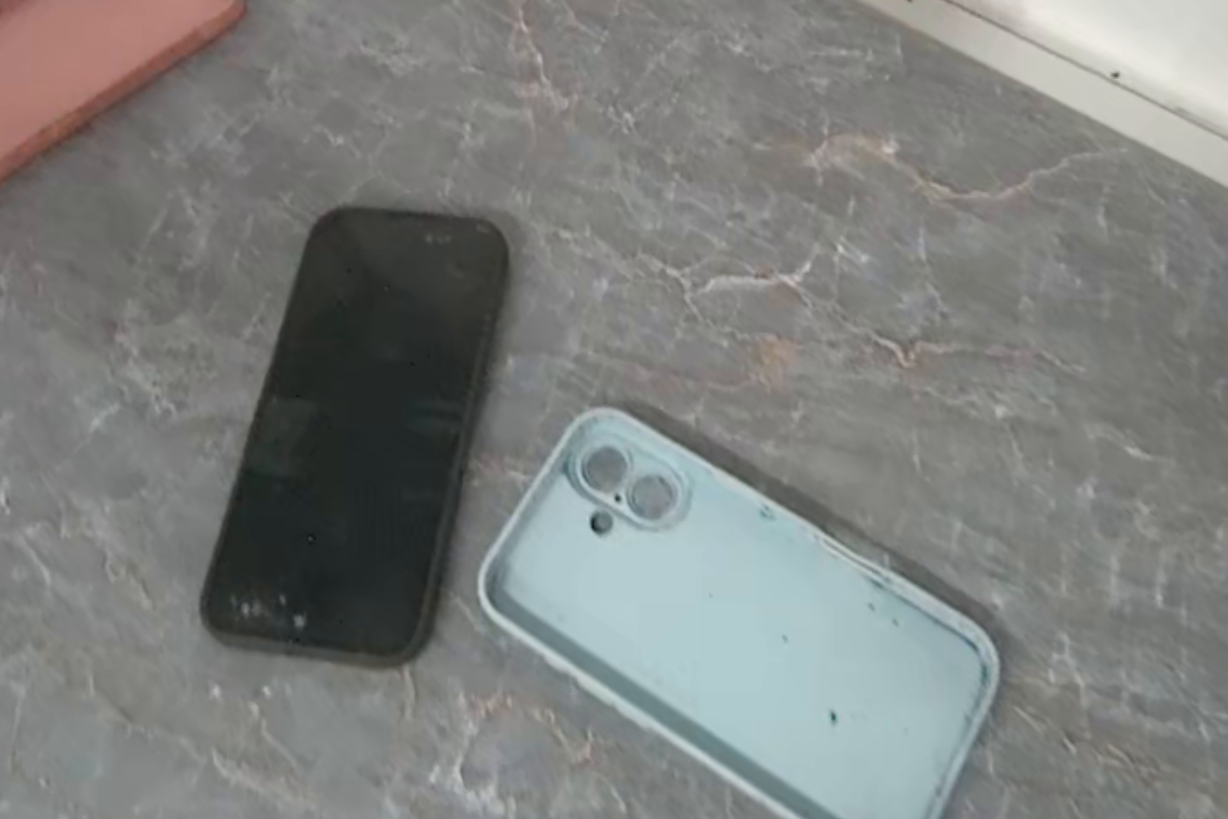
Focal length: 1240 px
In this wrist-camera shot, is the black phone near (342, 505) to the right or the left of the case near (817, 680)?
left
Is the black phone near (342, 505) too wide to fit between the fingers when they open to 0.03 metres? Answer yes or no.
yes
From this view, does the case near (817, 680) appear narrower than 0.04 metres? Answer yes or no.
no
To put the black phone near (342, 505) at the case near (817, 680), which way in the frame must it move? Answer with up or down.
down
